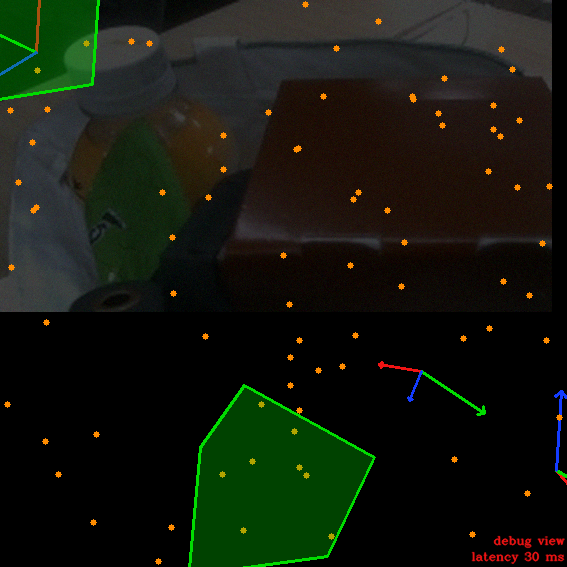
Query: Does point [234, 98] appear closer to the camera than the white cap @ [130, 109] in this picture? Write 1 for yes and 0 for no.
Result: 0
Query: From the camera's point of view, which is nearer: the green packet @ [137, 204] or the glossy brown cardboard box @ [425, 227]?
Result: The glossy brown cardboard box
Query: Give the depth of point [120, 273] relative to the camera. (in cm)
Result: Roughly 14.6 cm
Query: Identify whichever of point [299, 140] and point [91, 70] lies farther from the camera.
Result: Point [91, 70]
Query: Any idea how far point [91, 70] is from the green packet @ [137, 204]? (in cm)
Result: Roughly 4.3 cm
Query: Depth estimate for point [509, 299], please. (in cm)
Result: Roughly 6.7 cm
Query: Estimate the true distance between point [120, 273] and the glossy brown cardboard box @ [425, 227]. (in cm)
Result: Roughly 10.3 cm
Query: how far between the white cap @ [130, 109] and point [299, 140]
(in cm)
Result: Roughly 9.2 cm
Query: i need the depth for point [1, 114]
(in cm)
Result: Roughly 47.5 cm
